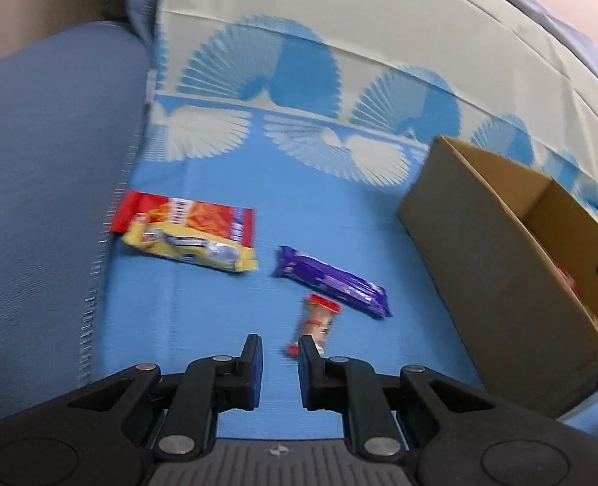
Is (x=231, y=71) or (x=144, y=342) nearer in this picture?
(x=144, y=342)

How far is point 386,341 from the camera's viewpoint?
0.310m

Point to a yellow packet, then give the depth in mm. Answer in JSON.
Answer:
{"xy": [192, 248], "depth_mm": 302}

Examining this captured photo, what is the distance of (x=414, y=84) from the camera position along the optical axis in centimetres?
61.4

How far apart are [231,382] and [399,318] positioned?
0.277 m

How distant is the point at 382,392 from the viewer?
0.263 ft

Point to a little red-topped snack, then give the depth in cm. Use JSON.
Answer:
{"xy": [320, 321], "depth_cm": 29.2}

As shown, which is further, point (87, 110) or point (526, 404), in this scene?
point (526, 404)

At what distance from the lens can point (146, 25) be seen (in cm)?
42.2

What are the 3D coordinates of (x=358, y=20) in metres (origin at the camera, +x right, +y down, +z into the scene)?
(0.109, -0.396, 0.525)

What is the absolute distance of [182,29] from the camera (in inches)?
17.71

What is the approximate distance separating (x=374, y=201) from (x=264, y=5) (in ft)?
1.203

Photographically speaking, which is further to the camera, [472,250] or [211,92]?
[211,92]

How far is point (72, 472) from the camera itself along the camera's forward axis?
43 mm

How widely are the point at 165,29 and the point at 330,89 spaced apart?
30.0 cm

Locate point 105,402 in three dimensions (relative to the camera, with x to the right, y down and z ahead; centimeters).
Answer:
(-5.0, 4.1, 7.4)

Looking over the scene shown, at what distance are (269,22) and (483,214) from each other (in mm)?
439

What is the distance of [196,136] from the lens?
19.96 inches

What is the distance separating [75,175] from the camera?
183 mm
